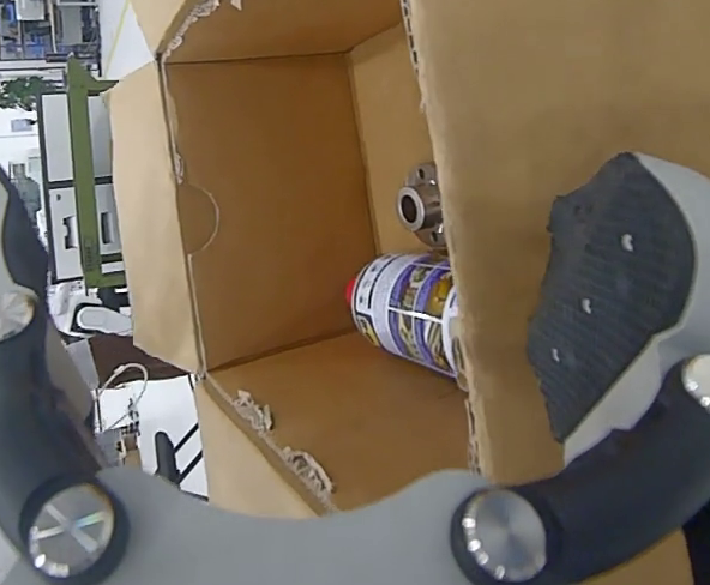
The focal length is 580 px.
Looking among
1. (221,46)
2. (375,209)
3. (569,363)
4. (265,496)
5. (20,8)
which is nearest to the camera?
(569,363)

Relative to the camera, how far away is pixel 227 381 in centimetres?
39.1

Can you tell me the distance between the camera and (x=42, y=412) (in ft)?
0.25

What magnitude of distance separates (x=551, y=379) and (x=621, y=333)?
0.061 ft

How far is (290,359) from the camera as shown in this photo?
419 millimetres

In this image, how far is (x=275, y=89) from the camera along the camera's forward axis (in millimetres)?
411

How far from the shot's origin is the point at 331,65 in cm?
43.0

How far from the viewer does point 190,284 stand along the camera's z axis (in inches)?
15.90

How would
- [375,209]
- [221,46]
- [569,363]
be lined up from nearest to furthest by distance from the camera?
1. [569,363]
2. [221,46]
3. [375,209]

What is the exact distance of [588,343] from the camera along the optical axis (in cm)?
9.3

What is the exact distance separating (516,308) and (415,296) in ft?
0.61

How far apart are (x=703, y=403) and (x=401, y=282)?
0.26 meters

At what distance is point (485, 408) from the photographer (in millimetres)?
137

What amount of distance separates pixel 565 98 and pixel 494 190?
0.97 inches

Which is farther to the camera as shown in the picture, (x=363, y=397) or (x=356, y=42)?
(x=356, y=42)

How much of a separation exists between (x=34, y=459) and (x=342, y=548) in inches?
1.48

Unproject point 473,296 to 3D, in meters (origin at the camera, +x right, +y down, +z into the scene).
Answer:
(0.025, 0.001, 0.131)

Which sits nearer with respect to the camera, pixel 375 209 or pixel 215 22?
pixel 215 22

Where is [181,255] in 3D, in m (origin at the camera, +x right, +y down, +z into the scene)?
(-0.124, -0.024, 0.402)

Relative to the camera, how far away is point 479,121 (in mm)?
118

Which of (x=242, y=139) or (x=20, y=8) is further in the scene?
(x=20, y=8)

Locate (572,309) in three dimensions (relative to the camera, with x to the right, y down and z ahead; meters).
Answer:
(0.035, 0.003, 0.098)

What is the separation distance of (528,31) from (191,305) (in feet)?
1.10
